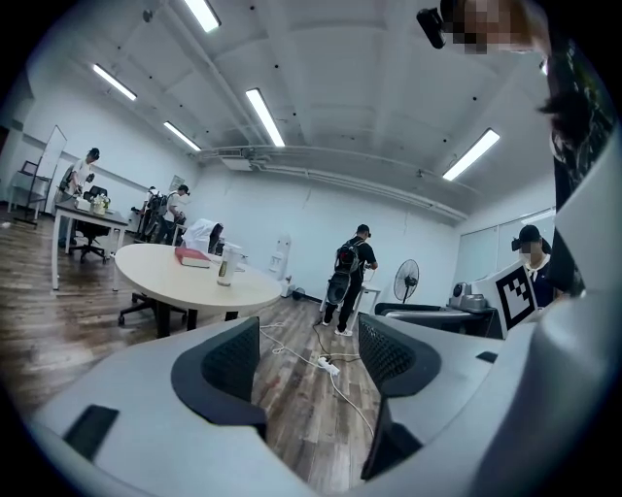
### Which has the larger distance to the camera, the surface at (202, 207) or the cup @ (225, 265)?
The surface at (202, 207).

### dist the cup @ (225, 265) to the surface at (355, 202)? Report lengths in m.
3.445 m.

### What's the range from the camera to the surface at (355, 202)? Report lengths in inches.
137.0 in.

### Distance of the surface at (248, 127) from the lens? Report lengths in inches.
112.0 in.

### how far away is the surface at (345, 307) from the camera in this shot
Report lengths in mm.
2172 mm.

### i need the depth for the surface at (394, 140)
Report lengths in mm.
2585 mm.

